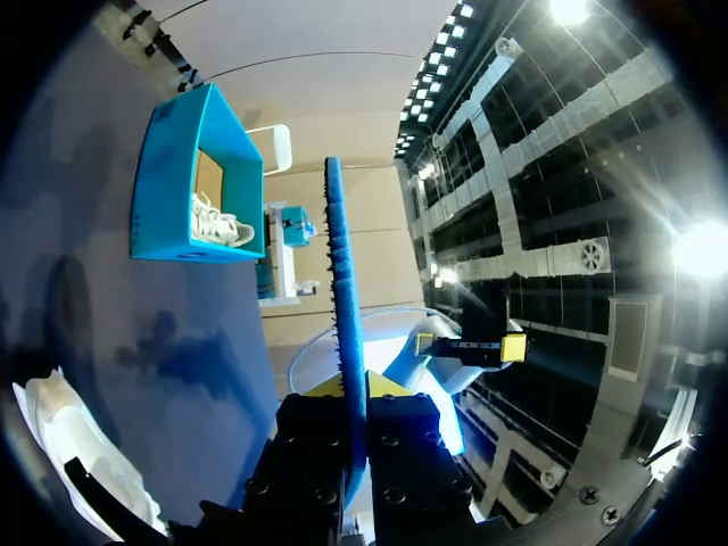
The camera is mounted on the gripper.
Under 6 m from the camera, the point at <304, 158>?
yes
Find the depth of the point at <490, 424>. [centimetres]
I'd say 440.9 cm.
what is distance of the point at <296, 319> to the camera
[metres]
Roughly 2.169 m.
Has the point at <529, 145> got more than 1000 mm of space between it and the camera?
yes
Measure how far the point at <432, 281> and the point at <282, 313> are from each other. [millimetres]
It comes to 5219 mm.
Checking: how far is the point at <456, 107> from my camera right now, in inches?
I'd estimate 171.9 in.
